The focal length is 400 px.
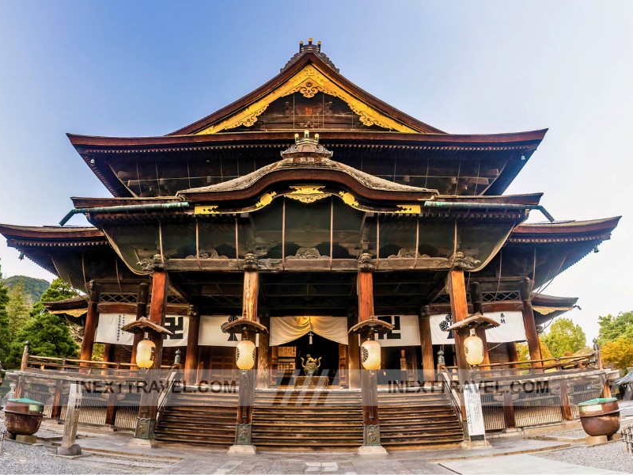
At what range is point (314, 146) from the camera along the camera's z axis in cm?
1444

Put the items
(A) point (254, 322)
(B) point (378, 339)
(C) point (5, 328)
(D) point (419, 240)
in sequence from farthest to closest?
(C) point (5, 328) → (B) point (378, 339) → (D) point (419, 240) → (A) point (254, 322)

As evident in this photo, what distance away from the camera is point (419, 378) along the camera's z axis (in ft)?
61.2

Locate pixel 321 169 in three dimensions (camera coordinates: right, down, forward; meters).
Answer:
(0.16, -2.15, 12.76)

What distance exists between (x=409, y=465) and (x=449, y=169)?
1413cm

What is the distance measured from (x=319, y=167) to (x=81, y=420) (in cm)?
1348

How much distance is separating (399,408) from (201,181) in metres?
13.4

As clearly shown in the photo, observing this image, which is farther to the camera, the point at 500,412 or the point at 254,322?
the point at 500,412

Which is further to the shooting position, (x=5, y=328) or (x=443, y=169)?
(x=5, y=328)

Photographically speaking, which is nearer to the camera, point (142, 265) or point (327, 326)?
point (142, 265)

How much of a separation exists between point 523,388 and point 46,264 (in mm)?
20479

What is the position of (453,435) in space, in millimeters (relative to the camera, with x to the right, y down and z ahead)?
(4099, 5897, 12117)

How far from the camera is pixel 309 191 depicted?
42.2 feet

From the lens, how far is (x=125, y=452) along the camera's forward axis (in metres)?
10.4

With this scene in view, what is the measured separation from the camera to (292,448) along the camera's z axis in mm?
11509

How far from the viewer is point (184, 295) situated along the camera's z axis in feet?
54.7

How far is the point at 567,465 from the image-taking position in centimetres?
842

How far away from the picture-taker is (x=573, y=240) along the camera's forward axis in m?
16.2

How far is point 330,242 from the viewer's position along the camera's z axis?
1333 centimetres

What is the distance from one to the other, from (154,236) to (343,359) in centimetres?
1085

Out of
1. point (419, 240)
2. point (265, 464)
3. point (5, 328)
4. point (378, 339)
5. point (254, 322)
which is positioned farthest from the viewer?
point (5, 328)

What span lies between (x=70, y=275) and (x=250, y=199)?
413 inches

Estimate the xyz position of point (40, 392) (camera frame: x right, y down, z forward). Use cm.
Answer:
(-1133, 634, 1637)
